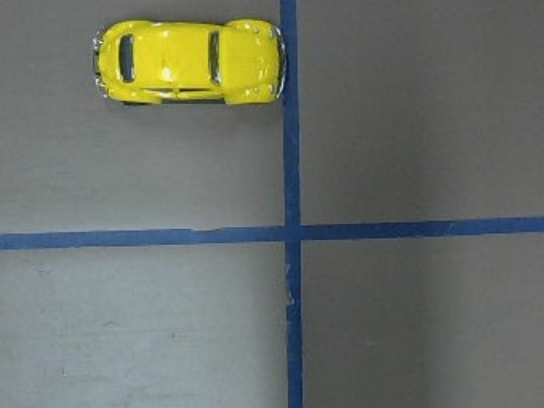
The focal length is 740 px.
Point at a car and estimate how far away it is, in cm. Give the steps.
Position in the image: (146, 64)
Opposite edges: (93, 62), (284, 62)
Size in pixels = 284 - 93 = 191 px
Real size ≈ 11.4 cm
Depth = focal length * real size / size in pixels = 740 * 11.4 / 191 = 44.2 cm
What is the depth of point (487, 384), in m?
0.499
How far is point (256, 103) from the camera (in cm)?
46.1
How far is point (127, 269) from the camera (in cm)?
47.7
